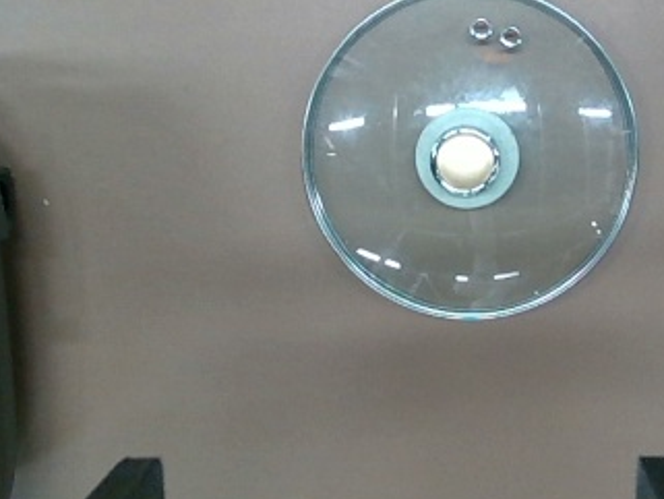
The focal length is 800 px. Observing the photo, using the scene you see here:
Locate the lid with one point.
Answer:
(468, 154)

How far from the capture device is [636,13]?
51.8 centimetres

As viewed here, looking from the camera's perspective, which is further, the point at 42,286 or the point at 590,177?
the point at 42,286

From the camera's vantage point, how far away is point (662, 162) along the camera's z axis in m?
0.535

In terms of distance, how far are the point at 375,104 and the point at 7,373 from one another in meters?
0.317

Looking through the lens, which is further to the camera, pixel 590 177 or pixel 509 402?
pixel 509 402

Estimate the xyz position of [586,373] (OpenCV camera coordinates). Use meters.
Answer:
(0.186, 0.091, 0.577)

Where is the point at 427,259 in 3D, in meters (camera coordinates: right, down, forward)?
(0.070, 0.007, 0.582)

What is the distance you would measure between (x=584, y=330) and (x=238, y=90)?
30.4 centimetres

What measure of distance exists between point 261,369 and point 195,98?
20.6cm

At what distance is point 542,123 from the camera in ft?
1.788

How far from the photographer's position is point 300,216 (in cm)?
59.4

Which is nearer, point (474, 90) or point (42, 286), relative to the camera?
point (474, 90)

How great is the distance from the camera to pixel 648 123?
53.2 cm

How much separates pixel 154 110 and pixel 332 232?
0.514 feet

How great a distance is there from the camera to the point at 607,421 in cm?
58.2

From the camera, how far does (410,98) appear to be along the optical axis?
559 millimetres

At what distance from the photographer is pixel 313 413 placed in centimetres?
62.4
